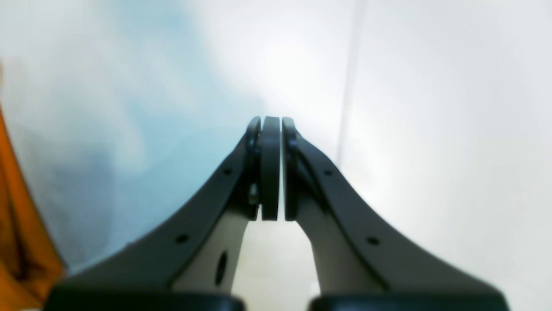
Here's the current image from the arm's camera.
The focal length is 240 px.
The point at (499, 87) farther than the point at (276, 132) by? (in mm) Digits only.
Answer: 46
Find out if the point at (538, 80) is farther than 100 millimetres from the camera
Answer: yes
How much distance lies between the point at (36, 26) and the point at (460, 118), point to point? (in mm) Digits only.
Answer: 248
